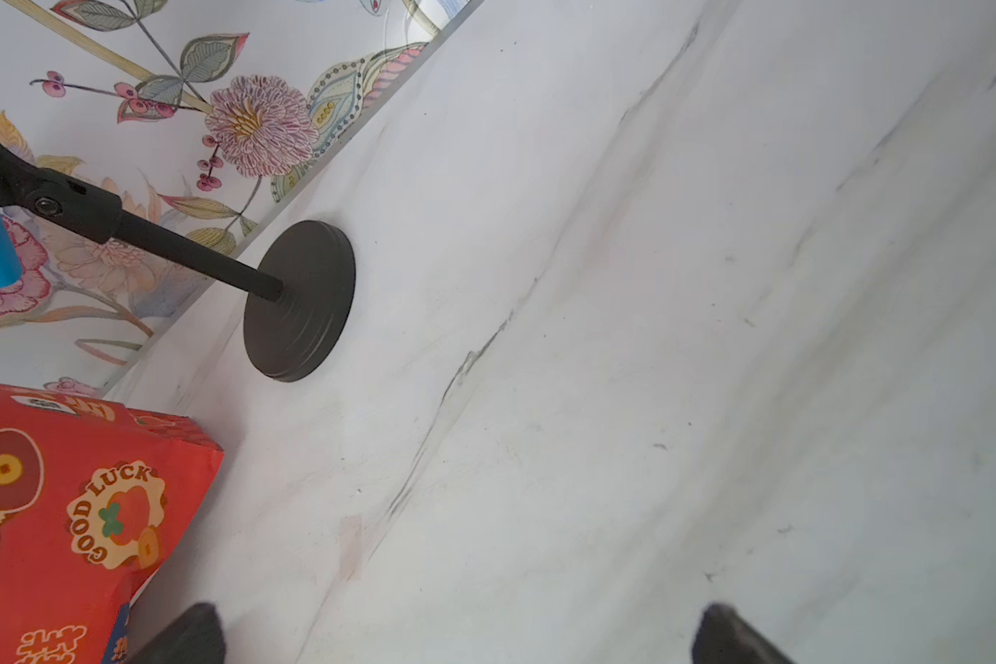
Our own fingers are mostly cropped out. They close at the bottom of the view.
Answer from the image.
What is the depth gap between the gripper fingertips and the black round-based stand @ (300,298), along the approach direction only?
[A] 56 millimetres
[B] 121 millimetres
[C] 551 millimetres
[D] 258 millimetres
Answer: D
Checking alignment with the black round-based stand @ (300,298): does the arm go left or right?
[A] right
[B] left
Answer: B
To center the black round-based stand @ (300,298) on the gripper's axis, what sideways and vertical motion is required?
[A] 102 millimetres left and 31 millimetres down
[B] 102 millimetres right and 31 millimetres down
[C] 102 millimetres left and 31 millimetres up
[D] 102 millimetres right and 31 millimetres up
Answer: A
